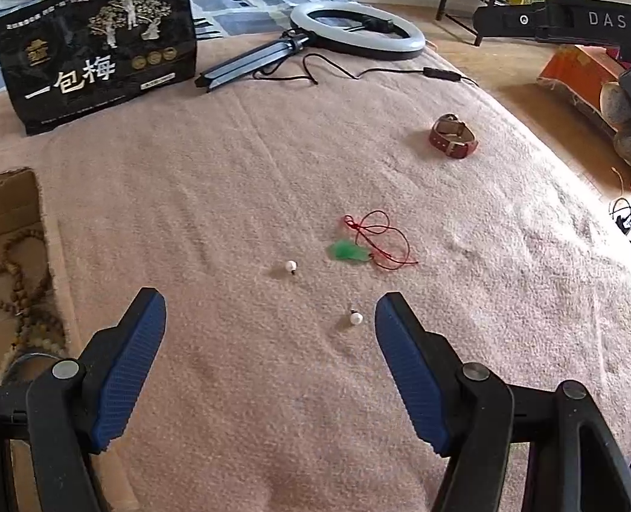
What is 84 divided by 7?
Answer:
84 divided by 7 is 12.
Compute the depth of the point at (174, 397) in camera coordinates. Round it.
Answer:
0.22 m
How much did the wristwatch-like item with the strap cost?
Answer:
The photo can't tell me that.
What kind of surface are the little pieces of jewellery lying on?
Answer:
They are lying on a soft, pinkish-beige cloth.
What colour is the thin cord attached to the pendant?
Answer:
The cord is red.
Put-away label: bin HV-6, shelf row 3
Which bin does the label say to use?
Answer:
Bin HV-6.
